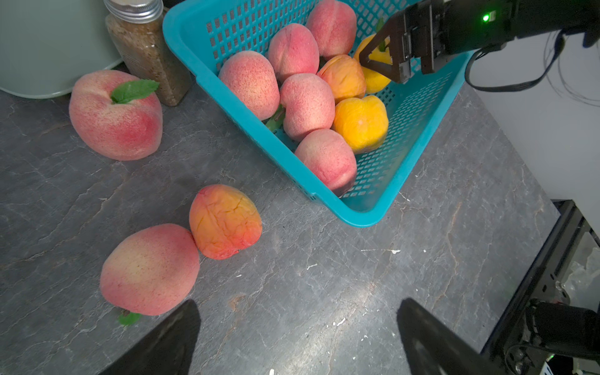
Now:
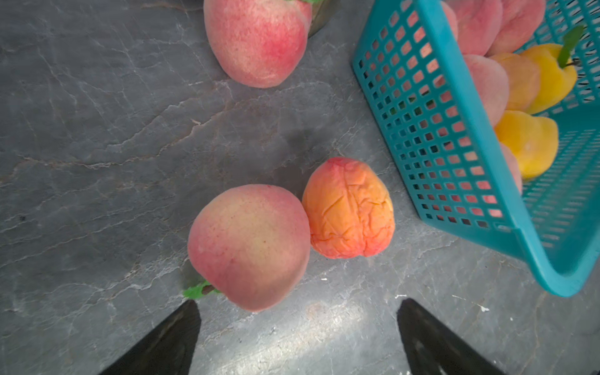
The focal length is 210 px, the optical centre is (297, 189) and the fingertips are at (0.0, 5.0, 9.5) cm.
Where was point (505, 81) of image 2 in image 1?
[321, 85]
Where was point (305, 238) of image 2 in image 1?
[181, 253]
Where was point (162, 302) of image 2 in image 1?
[107, 335]
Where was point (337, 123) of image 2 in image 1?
[221, 156]
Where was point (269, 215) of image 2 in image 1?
[142, 248]
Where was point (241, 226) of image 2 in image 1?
[121, 262]
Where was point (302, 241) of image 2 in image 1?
[174, 256]
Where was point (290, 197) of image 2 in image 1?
[169, 229]
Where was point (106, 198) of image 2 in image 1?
[46, 277]
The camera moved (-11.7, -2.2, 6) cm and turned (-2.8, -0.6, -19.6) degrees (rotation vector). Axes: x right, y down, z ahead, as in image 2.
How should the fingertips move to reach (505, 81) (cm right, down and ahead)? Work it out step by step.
Match in image 1: (321, 85)
Lens distortion: small
Without the rotation = (321, 85) rotated by (2.8, 0.6, 19.6) degrees = (360, 87)
Parallax in x = 360 − 505 = -145 px
Pixels from centre = 360 − 297 = 63 px
Depth = (focal length × move right − pixels from centre × move ahead) ÷ parallax = (210 × (-11.7) − 63 × 6) ÷ (-145) = (-2457 − 378) ÷ (-145) = -2835 ÷ (-145) = 19.6 cm
Right of the camera ≈ 19.5 cm
Down from the camera ≈ -9.5 cm
Offset = (right, down, depth) − fingertips = (19.5, -9.5, 19.6) − (0.0, 5.0, 9.5) = (19.5, -14.5, 10.1) cm
Between the fingers? no
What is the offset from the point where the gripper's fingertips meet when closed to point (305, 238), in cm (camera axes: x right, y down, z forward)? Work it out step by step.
Match in image 1: (181, 253)
Lens distortion: small
Without the rotation = (181, 253) rotated by (2.8, 0.6, 19.6) degrees = (172, 200)
Parallax in x = 172 − 305 = -133 px
Pixels from centre = 172 − 297 = -125 px
Depth = (focal length × move right − pixels from centre × move ahead) ÷ parallax = (210 × (-11.7) − (-125) × 6) ÷ (-133) = (-2457 − (-750)) ÷ (-133) = -1707 ÷ (-133) = 12.8 cm
Right of the camera ≈ 0.5 cm
Down from the camera ≈ 2.8 cm
Offset = (right, down, depth) − fingertips = (0.5, 2.8, 12.8) − (0.0, 5.0, 9.5) = (0.5, -2.2, 3.3) cm
Between the fingers? no
